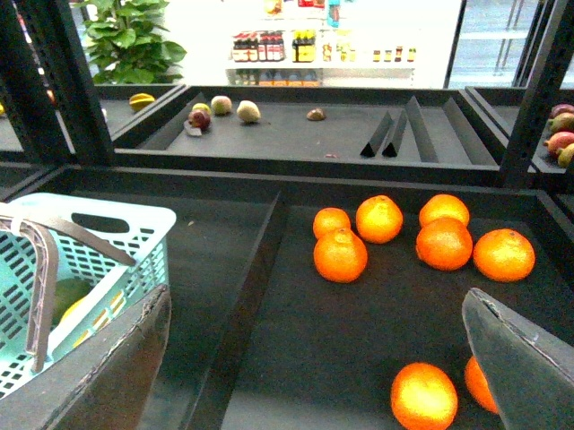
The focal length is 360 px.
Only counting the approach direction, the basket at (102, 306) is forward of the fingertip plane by 24 centimetres.
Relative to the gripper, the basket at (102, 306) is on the left.
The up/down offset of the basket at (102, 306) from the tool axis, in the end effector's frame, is 24 centimetres down.
